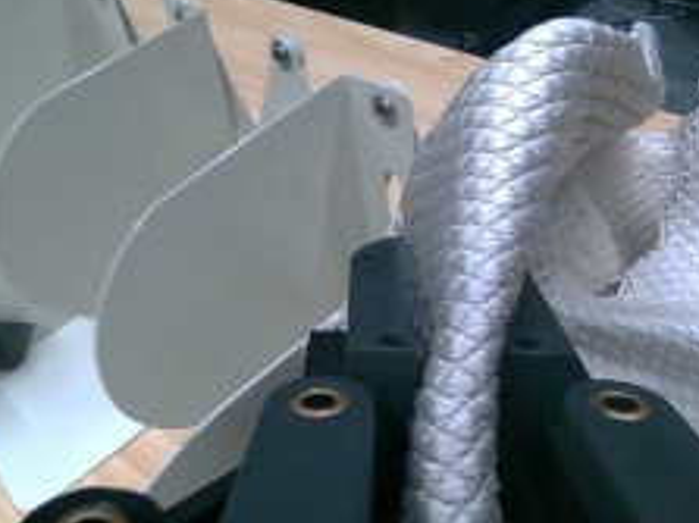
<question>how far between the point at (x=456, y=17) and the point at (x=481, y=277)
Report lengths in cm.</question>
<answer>153.6 cm</answer>
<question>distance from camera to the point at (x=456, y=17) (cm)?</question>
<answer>150.4 cm</answer>
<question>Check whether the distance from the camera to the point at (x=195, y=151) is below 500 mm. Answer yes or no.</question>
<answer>yes</answer>
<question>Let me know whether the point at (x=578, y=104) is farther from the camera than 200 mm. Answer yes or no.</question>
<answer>no</answer>
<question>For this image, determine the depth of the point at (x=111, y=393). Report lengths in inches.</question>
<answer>7.0 in</answer>
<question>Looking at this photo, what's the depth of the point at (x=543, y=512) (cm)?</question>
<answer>7.7 cm</answer>
